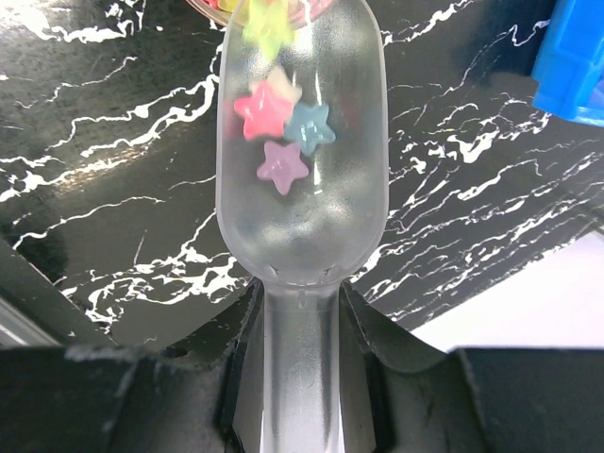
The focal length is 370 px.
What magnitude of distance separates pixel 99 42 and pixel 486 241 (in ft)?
1.38

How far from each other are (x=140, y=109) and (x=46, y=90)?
42mm

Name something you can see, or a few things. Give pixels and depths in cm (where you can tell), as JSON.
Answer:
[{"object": "scoop", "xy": [302, 217], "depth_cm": 12.4}, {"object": "cup", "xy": [203, 8]}]

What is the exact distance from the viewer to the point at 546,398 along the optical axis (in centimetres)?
3.1

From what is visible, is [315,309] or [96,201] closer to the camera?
[315,309]

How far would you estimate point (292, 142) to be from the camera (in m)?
0.12

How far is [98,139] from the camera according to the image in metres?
0.20

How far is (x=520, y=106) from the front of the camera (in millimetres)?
322

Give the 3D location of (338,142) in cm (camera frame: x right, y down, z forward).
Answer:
(1.1, -3.0, 12.7)

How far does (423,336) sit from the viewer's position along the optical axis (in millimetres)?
509

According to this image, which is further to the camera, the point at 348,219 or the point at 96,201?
the point at 96,201

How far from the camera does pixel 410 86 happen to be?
0.858ft

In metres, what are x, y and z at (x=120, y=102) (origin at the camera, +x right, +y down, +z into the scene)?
(-0.098, -0.067, 0.193)

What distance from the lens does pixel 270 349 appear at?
122 millimetres

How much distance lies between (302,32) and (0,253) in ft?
0.71

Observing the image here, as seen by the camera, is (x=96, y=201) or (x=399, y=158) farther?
(x=399, y=158)

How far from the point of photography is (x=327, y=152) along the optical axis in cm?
12.6

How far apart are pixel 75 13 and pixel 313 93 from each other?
0.12 meters
